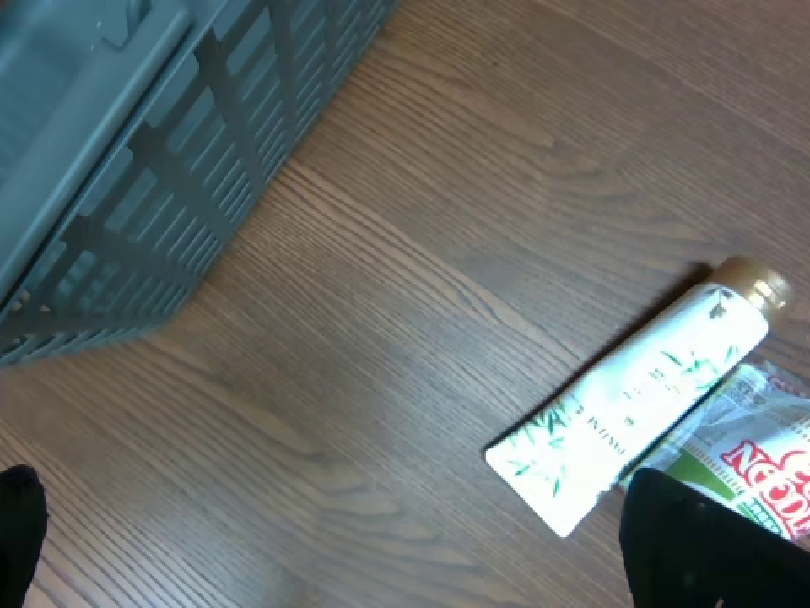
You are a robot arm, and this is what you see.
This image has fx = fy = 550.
Where does the basket at (12, 218) sit, left or right, with respect to the gripper? Return JSON.

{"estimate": "left"}

How close are the fingertips to the gold cap at (755, 281), distance-wise, in mm? A rough figure will do. Return JSON.

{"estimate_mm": 372}

How much approach distance remains between the fingertips and the basket at (12, 218), in mm? A rough figure will do. Return JSON.

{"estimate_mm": 63}

